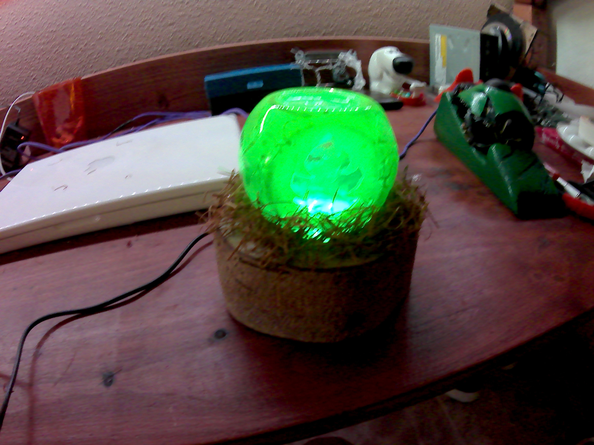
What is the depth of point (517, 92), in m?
0.376
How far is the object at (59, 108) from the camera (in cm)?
47.3
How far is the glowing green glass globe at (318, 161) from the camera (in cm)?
15.7
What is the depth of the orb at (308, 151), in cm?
15.7
